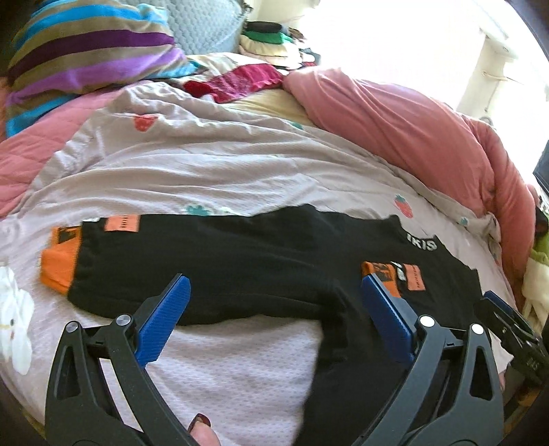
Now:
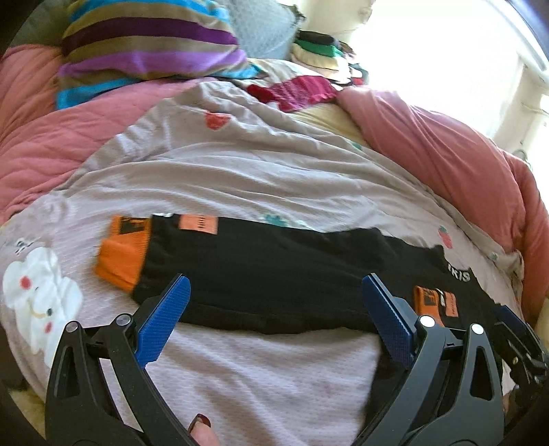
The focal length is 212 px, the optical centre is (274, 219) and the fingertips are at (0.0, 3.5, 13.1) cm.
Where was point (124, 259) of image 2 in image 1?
[61, 266]
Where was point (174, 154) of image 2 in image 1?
[107, 161]
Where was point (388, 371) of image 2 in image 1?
[329, 362]
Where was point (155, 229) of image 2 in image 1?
[85, 235]
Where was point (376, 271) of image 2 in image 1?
[312, 250]
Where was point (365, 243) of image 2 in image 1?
[295, 221]
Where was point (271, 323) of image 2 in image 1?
[187, 314]
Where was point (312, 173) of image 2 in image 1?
[241, 158]
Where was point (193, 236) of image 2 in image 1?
[117, 236]
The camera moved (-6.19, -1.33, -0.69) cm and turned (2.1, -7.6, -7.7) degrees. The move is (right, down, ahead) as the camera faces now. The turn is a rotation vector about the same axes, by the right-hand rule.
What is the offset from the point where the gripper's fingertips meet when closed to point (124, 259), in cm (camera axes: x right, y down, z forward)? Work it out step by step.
Same point in image 1: (61, 266)
Lens distortion: too large to triangulate
Estimated depth ≈ 15.6 cm
Right of the camera ≈ -13.7 cm
Down from the camera ≈ 3.7 cm
Offset = (right, down, depth) - fingertips = (-13.7, 3.7, 15.6) - (0.0, 3.5, 13.1) = (-13.7, 0.2, 2.5) cm
Is that point where the fingertips would close? no
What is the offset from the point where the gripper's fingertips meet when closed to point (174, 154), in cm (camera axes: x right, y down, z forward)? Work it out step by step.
Same point in image 1: (107, 161)
Lens distortion: too large to triangulate
Estimated depth ≈ 29.0 cm
Right of the camera ≈ -15.4 cm
Down from the camera ≈ -10.0 cm
Offset = (right, down, depth) - fingertips = (-15.4, -10.0, 29.0) - (0.0, 3.5, 13.1) = (-15.4, -13.5, 15.9) cm
Is that point where the fingertips would close? no
